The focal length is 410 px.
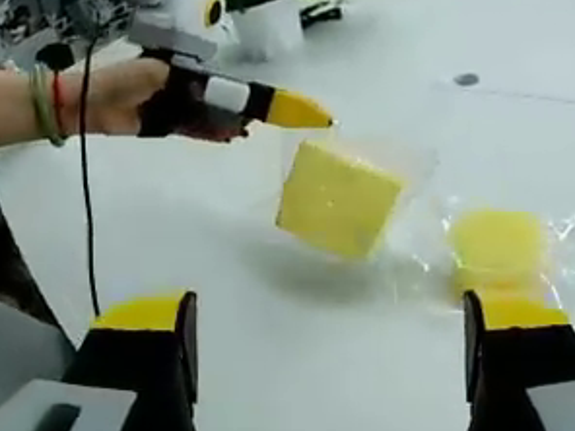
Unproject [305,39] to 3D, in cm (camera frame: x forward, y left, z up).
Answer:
(87.6, -3.9, 40.0)

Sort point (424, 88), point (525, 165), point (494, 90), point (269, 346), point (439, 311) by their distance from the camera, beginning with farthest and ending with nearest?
point (424, 88) → point (494, 90) → point (525, 165) → point (269, 346) → point (439, 311)

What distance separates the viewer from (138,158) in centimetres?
66.4

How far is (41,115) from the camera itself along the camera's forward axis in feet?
0.995

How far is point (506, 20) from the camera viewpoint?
0.667 meters

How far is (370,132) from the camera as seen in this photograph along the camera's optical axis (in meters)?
0.519

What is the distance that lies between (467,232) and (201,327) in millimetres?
247

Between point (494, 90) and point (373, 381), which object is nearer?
point (373, 381)

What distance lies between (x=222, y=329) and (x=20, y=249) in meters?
0.409

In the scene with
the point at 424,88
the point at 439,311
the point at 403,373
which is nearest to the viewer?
the point at 403,373

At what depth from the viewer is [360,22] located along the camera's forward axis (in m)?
0.877

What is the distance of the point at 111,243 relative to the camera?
505mm

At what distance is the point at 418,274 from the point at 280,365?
0.138m

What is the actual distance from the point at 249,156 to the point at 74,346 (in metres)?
0.342

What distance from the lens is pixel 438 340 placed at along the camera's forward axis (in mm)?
289

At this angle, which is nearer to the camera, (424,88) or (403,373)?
(403,373)

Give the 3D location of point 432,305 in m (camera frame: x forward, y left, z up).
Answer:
(0.313, -0.113, -0.077)

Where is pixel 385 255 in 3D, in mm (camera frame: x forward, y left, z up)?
(367, -88, -38)

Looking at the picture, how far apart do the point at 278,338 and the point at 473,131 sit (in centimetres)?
32.9

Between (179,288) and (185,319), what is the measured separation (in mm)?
327

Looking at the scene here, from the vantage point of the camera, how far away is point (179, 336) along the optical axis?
94 mm

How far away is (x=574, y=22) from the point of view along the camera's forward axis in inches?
22.87

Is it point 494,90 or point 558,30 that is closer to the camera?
point 494,90
